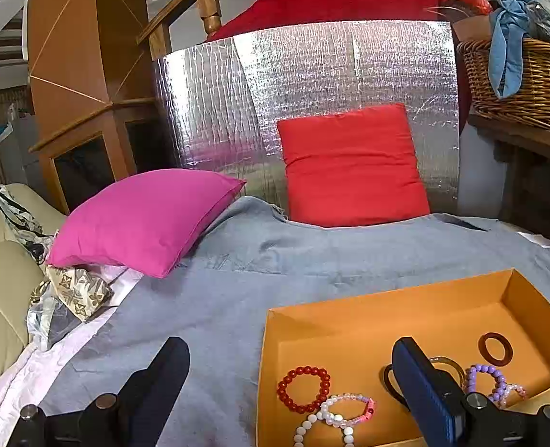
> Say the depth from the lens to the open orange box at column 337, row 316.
35.7 cm.
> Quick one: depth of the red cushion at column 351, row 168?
81.3 cm.
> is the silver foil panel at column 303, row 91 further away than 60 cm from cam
Yes.
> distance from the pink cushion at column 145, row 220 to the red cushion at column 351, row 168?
56.9 cm.
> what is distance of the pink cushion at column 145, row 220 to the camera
50.1 cm.
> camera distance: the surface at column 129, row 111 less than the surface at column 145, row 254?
No.
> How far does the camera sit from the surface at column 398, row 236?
60.6 cm.
